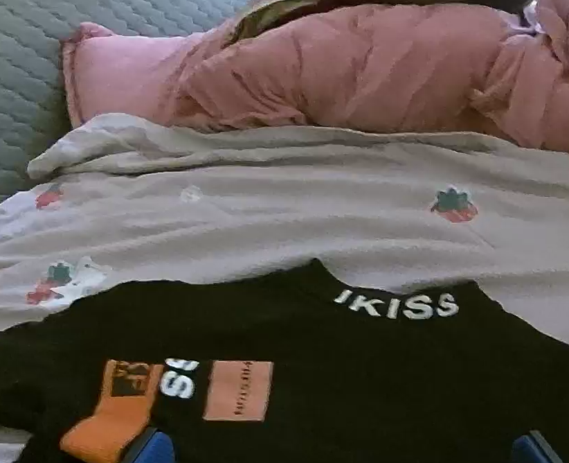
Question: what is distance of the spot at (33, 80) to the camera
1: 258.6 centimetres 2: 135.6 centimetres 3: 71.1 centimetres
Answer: 3

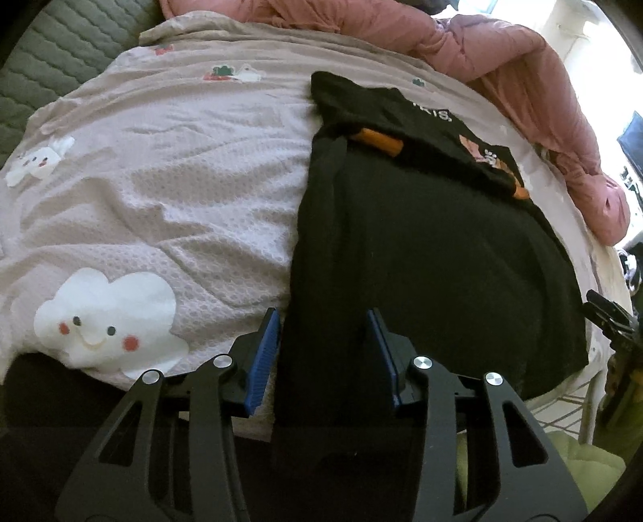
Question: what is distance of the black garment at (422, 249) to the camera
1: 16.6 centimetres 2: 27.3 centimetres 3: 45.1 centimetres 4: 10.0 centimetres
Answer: 1

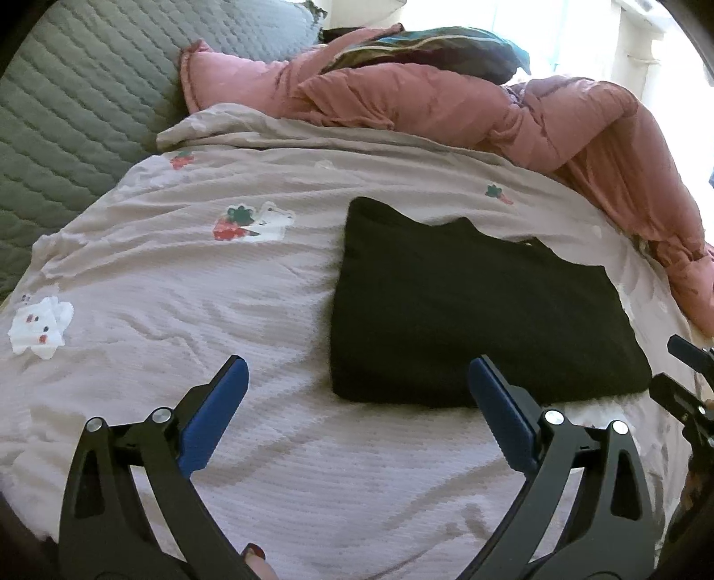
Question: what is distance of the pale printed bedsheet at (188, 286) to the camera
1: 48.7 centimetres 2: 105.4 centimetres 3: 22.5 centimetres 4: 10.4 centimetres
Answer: 3

